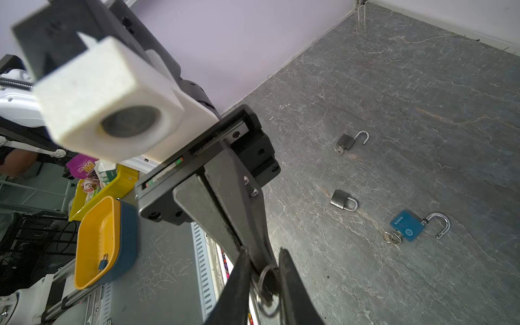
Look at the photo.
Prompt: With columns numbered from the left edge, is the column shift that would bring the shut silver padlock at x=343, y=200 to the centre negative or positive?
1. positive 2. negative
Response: 2.

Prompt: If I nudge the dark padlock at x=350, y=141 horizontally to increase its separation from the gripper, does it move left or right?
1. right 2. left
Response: 1.

